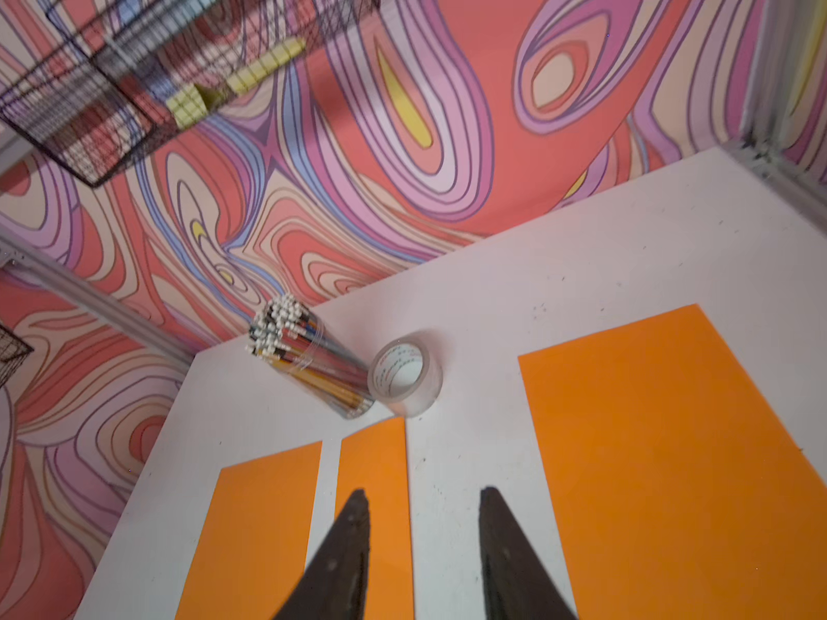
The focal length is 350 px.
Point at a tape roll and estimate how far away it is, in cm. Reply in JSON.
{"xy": [403, 373], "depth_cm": 52.9}
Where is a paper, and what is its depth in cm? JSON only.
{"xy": [372, 450], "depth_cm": 47.8}
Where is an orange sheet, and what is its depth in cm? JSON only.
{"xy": [703, 526], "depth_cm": 29.7}
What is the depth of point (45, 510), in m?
0.584
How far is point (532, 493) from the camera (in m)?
0.368
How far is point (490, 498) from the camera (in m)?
0.086
